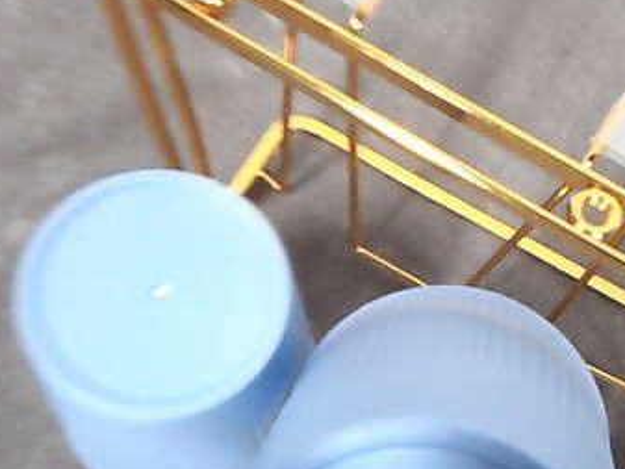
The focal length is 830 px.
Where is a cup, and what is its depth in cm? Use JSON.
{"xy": [162, 325], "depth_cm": 17.7}
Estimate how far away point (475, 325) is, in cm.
14.2
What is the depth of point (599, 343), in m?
0.340
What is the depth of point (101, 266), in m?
0.179
